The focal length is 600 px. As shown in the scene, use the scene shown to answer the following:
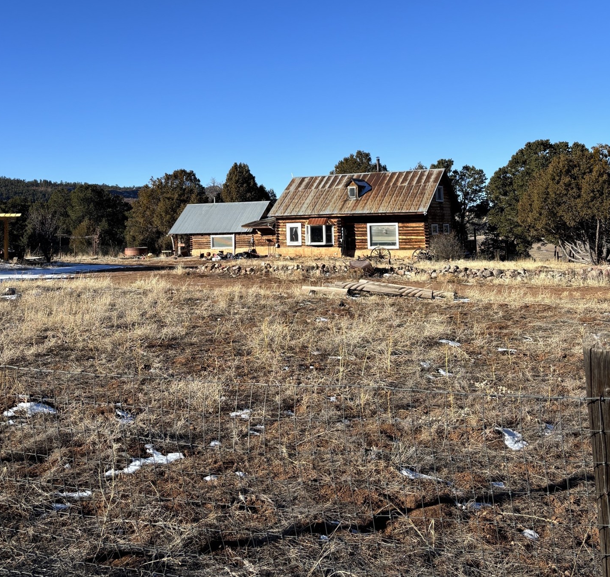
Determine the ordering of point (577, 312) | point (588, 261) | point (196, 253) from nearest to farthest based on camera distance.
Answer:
point (577, 312) < point (588, 261) < point (196, 253)

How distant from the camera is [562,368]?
7.91 metres

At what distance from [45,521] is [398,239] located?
1146 inches

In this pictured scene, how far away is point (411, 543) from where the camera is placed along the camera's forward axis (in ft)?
13.0

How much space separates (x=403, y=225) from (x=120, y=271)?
48.6 ft

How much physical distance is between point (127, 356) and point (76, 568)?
16.5 ft

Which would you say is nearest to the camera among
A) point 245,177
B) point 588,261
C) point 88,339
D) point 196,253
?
point 88,339

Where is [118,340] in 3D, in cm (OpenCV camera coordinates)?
(-290, 82, 936)

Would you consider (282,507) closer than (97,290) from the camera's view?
Yes

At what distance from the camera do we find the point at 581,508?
4.37 m

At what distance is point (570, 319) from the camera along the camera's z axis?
37.7 feet

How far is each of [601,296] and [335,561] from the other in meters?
13.3

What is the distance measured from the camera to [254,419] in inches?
243

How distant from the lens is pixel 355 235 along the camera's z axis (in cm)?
3374

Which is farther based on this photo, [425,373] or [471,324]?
[471,324]

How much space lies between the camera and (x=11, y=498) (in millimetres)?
4529

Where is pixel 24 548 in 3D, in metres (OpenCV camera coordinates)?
(-1.83, 1.69, 3.91)

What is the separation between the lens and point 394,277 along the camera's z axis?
2082cm

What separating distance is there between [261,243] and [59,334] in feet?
98.8

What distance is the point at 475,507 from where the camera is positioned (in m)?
4.39

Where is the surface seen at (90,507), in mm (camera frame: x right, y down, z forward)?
(-1595, 1628, 4465)

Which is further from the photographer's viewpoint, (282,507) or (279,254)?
(279,254)

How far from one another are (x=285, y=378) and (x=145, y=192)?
4523 cm
